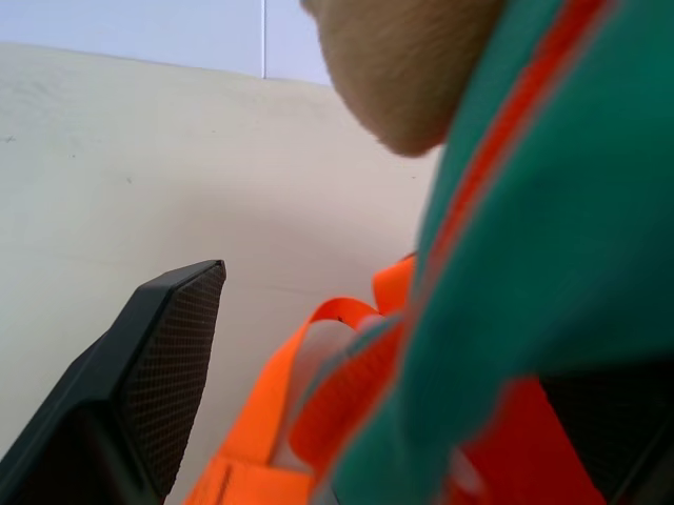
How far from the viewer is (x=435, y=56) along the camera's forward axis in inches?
2.43

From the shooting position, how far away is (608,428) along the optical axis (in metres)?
0.066

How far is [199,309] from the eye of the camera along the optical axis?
0.081m

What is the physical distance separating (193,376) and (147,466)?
0.85 inches

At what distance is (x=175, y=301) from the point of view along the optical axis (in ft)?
0.238

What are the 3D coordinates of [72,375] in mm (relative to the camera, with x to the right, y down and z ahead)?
(-45, 21, 71)

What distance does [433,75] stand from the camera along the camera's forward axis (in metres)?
0.064

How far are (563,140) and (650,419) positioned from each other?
0.043m

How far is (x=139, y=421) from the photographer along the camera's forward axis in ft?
0.200

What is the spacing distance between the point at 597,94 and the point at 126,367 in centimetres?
7.3

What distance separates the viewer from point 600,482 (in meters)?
0.069

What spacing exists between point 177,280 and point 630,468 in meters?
0.083

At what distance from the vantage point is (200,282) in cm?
8.6

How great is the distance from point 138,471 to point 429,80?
7.4 centimetres

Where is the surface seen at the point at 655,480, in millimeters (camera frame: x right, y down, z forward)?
(48, 34, 61)

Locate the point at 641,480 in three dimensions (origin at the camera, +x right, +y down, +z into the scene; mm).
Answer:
(47, 34, 62)

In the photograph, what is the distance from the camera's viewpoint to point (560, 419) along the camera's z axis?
7.7 cm
